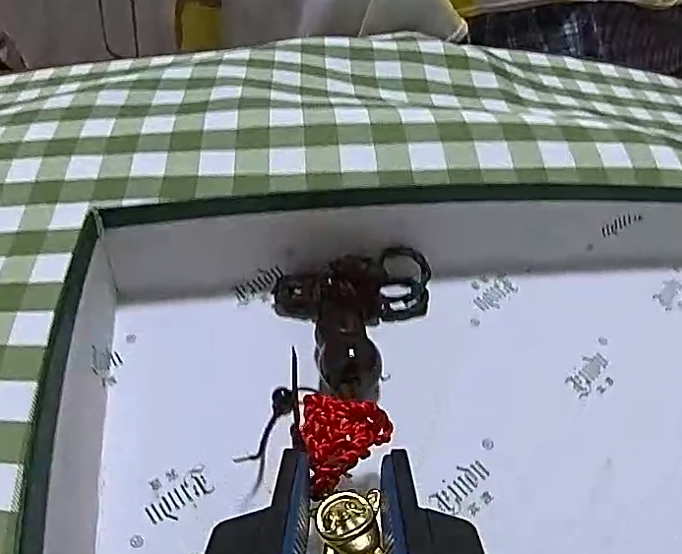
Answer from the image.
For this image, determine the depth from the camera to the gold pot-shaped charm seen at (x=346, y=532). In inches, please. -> It's about 4.5 in away.
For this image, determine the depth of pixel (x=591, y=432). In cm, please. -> About 16.0 cm from the camera.
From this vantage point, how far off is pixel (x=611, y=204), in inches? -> I'd estimate 7.6 in.
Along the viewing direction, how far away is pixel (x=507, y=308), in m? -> I'd say 0.192 m.
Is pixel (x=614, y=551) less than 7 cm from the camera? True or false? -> False.
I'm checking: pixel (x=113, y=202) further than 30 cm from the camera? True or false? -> False.
